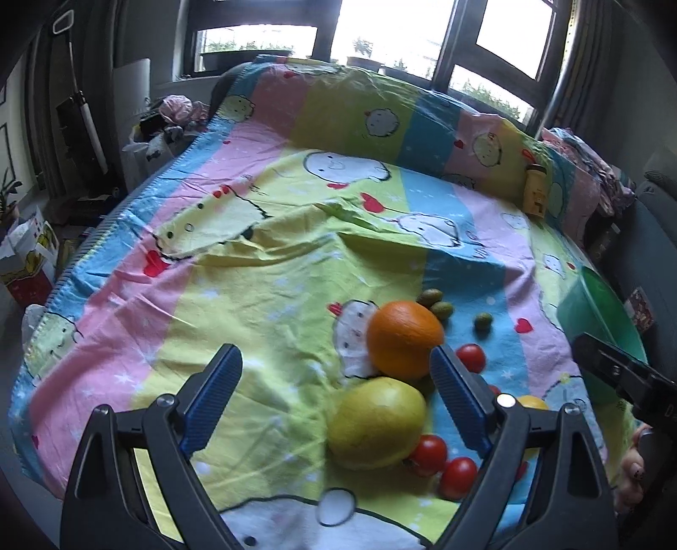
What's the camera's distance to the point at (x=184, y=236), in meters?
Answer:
0.253 m
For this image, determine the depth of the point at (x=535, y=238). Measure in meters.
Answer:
0.434 m
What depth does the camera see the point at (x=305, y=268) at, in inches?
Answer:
9.5 in
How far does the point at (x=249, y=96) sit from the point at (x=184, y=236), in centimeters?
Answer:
41.6 cm
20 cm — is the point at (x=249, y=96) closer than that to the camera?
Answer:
no
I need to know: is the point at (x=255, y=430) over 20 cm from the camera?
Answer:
no
